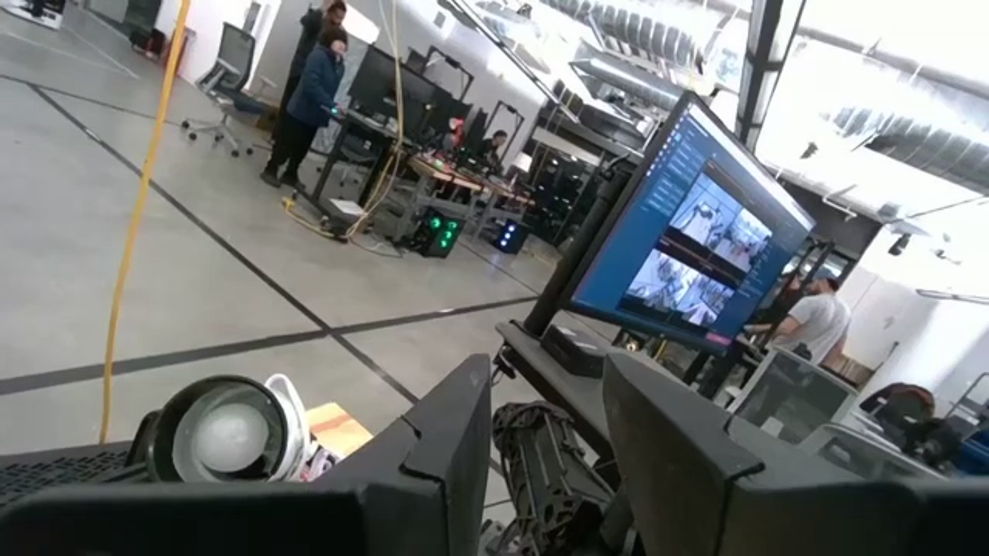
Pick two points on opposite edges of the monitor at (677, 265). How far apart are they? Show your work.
True size ≈ 39.4 cm
Opposite edges: (636, 328), (750, 157)
Size in the image = √((750 − 636)² + (328 − 157)²) = 206 px
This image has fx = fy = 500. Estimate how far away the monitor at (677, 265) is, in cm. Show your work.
Distance = focal length × true size / size in the image = 500 × 39.4 / 206 = 95.6 cm
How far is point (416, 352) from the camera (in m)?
2.99
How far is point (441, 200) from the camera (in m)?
4.97
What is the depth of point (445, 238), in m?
4.89
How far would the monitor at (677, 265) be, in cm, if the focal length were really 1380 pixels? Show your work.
Distance = focal length × true size / size in the image = 1380 × 39.4 / 206 = 263.9 cm
